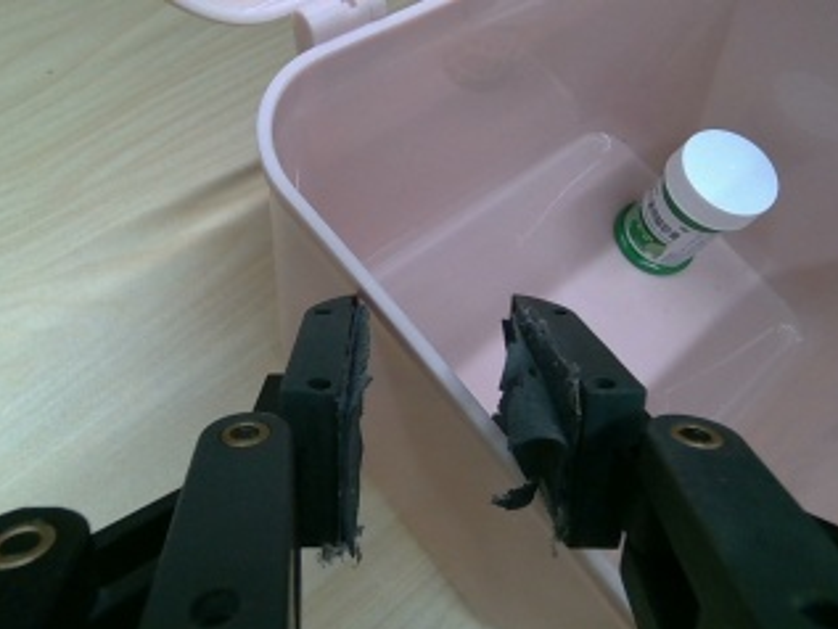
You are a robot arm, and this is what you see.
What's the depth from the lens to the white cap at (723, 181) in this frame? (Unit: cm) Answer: It's about 22 centimetres away.
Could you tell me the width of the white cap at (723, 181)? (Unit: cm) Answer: My estimate is 4 centimetres.
